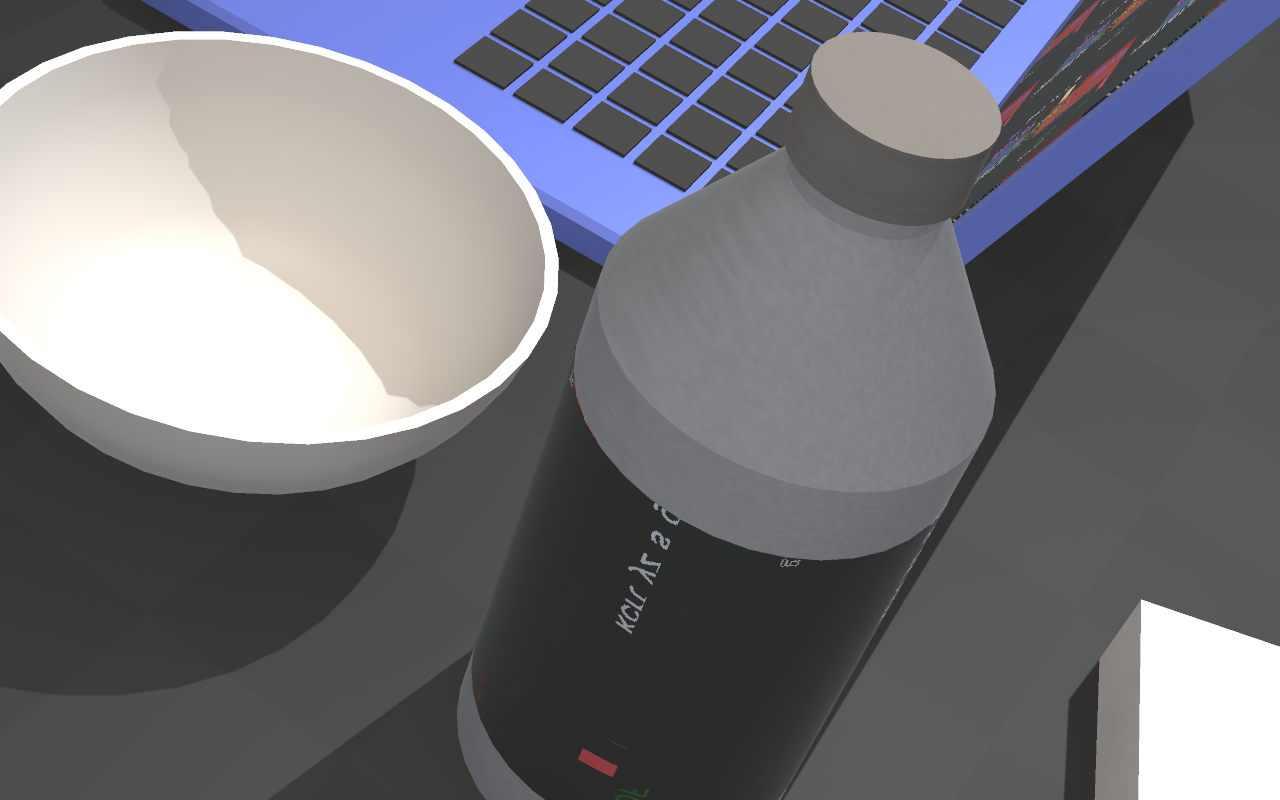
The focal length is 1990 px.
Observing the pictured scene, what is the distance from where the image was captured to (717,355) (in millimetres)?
305

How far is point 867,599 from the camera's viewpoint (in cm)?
33.5

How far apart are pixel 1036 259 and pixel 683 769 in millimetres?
253

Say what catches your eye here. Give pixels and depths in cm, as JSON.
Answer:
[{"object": "bowl", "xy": [259, 259], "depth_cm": 47.2}]

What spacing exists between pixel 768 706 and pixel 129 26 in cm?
28.5

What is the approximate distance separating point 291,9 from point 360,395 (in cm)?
13.5

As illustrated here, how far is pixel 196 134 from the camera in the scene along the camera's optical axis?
0.465m

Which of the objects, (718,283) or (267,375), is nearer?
(718,283)

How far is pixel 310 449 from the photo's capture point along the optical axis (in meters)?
0.380

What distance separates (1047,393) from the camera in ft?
1.716

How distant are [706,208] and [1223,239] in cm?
32.5

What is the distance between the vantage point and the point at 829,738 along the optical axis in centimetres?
42.3

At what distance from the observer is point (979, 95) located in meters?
0.301

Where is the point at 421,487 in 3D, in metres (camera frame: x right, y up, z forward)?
(-0.049, -0.019, 0.442)

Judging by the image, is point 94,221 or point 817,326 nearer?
point 817,326

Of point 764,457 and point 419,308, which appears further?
point 419,308

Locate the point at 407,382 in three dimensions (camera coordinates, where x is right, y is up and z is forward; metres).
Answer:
(-0.053, 0.004, 0.452)

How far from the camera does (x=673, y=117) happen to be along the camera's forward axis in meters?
0.544
